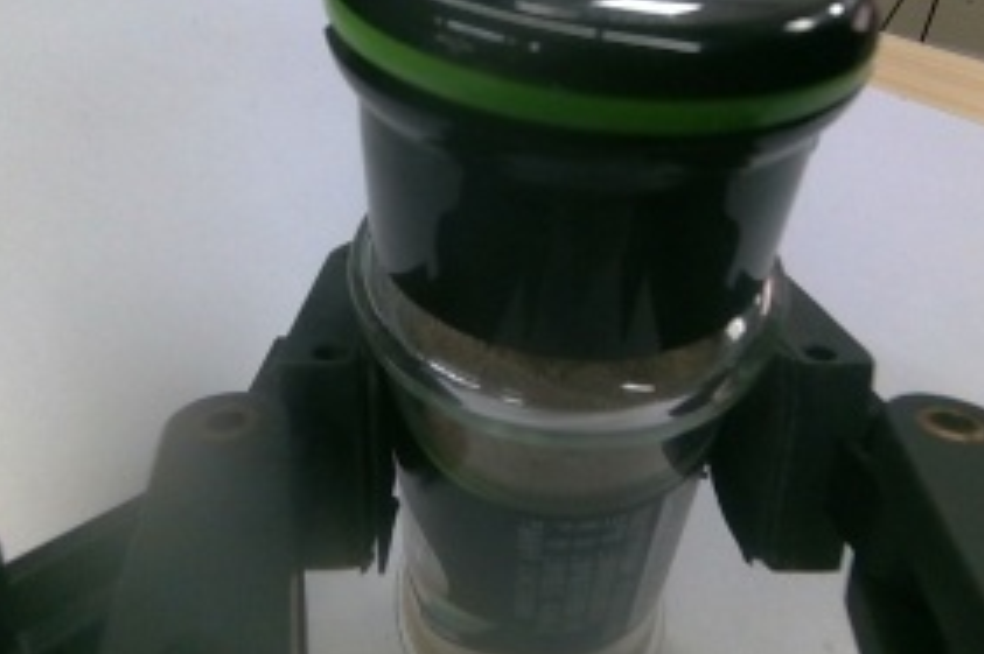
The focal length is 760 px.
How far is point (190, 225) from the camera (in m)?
0.219
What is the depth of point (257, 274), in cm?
20.3
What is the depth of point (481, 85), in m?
0.039
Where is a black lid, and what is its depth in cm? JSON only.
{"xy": [628, 5], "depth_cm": 3.9}
